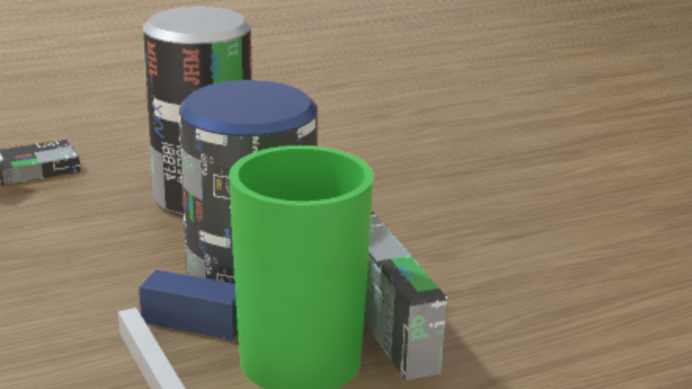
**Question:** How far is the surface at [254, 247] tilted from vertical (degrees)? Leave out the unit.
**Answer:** 1

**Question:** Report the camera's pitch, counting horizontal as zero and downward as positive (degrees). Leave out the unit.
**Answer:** 25

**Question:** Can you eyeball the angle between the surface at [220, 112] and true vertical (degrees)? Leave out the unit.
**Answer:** 90

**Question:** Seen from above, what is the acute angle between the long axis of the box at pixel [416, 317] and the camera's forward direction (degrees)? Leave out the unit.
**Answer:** 21

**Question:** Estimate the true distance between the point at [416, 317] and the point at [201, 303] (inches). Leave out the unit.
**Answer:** 4.6

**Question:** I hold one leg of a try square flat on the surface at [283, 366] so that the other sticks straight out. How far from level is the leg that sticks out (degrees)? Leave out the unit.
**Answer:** 2

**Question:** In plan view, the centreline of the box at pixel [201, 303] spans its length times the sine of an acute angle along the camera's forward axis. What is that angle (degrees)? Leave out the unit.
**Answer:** 17

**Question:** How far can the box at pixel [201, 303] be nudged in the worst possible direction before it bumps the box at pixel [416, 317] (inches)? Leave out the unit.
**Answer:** 2.4

